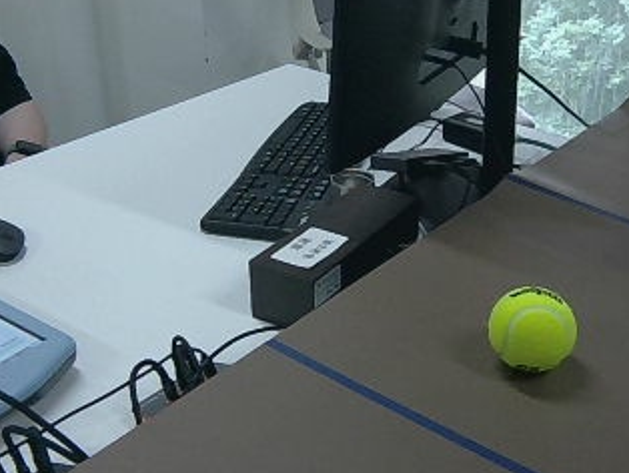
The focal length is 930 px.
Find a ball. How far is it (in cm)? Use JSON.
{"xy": [529, 321], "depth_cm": 71.4}
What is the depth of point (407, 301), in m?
0.832
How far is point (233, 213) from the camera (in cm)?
117.2
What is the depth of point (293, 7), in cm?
249.6
